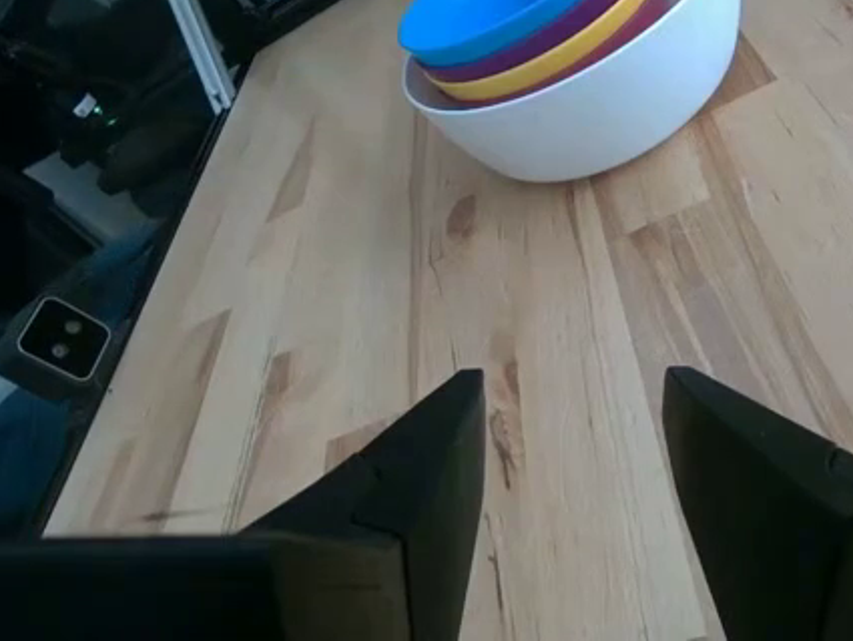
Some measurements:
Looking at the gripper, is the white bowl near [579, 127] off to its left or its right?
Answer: Right
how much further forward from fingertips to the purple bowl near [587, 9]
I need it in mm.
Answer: 158 millimetres
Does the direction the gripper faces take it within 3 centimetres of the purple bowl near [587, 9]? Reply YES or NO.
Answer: NO
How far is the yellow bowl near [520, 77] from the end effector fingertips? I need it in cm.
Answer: 16.8 centimetres
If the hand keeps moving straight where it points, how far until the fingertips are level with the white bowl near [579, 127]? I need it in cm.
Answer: 15.3 centimetres
